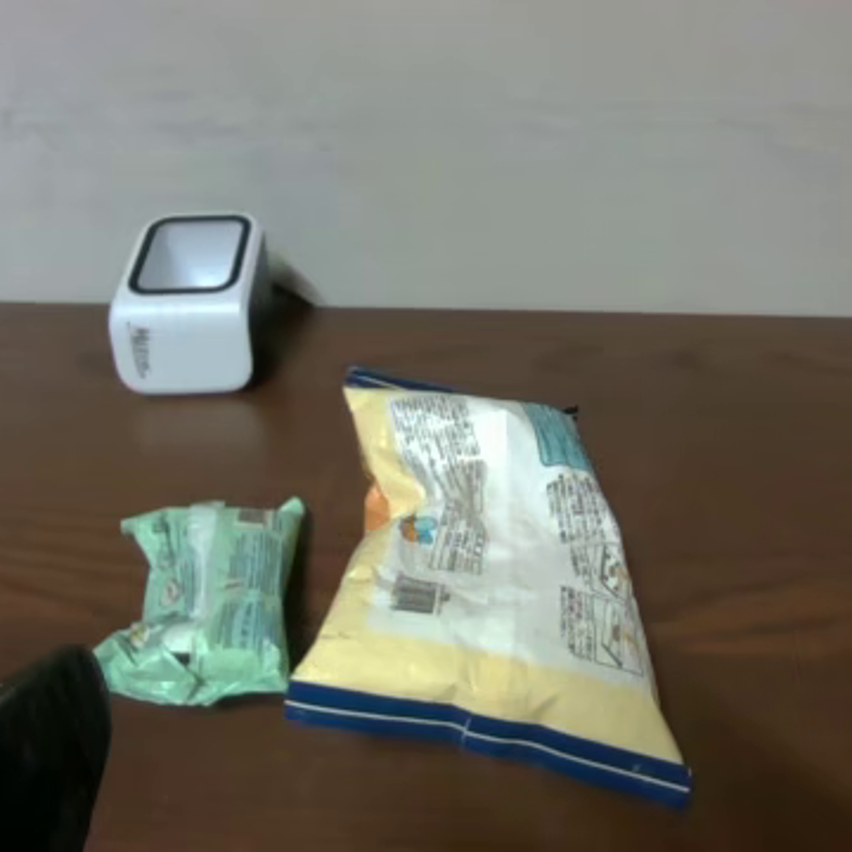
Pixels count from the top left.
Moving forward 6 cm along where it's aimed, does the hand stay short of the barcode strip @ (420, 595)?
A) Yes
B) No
A) Yes
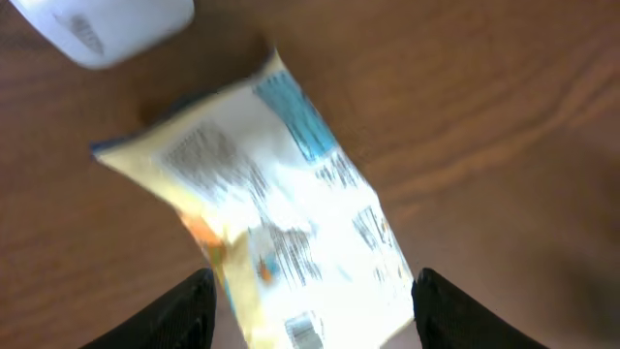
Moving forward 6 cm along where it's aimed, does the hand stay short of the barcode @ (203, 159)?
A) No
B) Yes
B) Yes
